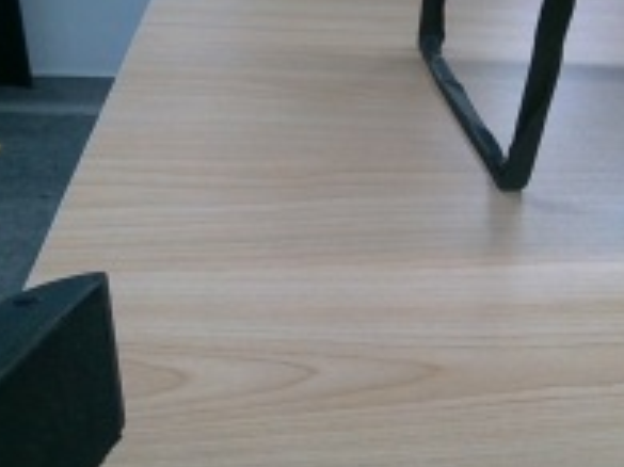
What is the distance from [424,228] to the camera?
0.286 m

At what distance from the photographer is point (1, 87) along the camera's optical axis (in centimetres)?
190.2

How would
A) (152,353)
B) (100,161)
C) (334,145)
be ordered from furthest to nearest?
(334,145) → (100,161) → (152,353)

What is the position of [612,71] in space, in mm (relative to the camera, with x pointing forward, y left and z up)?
(468, -209, 112)

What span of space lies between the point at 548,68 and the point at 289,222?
0.395 feet

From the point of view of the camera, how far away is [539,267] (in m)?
0.265

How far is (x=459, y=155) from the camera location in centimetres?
34.5

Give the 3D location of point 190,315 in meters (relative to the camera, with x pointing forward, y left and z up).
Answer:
(0.234, 0.040, -0.027)

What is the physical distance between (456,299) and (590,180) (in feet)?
0.415

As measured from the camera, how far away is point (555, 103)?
0.412 m

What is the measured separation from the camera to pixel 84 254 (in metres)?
0.260

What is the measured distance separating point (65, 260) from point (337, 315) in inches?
3.94

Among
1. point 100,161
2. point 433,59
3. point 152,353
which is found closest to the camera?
point 152,353

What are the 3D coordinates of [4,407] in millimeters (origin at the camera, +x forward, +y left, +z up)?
(69, 29, -17)

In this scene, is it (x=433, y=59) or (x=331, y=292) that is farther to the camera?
(x=433, y=59)

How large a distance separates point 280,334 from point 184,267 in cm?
5.1

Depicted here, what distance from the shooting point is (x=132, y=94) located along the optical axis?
0.386 metres

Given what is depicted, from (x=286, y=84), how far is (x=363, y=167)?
0.107 metres

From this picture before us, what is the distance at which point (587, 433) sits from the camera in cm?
19.5

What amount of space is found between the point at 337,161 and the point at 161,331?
0.138 metres

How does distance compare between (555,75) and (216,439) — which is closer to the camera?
(216,439)

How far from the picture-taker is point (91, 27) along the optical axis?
5.613 ft

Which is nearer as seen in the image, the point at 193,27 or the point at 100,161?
the point at 100,161
